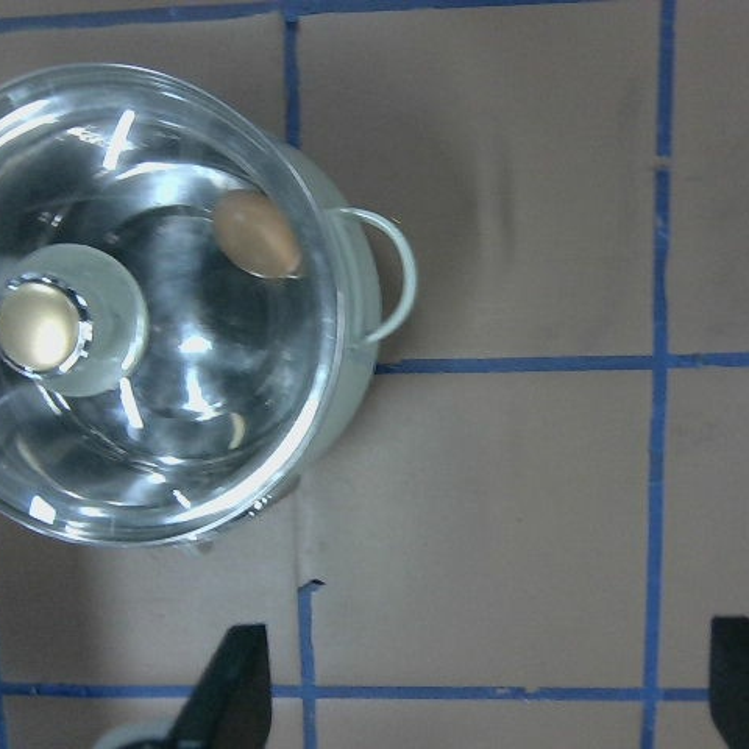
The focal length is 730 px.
Is the tan egg at (252, 230) at a distance of less than 46 cm from the tips of the gripper fingers? Answer yes or no.

yes

